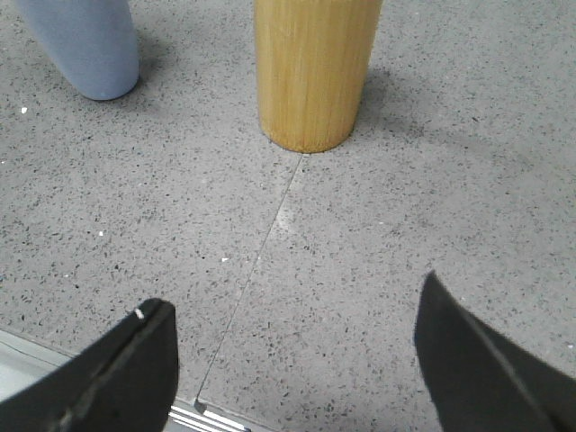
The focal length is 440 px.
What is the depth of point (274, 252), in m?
0.301
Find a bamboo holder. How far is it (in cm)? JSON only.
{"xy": [312, 42], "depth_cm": 26.4}
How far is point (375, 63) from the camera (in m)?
0.408
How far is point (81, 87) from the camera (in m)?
0.363
